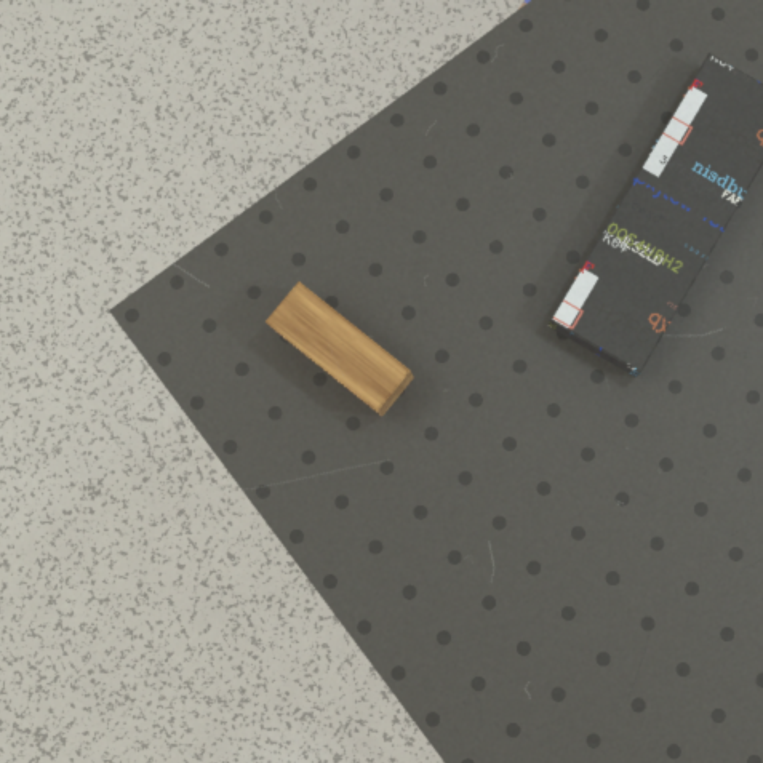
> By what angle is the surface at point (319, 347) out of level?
roughly 1°
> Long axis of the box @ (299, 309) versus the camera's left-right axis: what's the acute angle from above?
roughly 39°
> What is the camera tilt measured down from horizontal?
roughly 82°
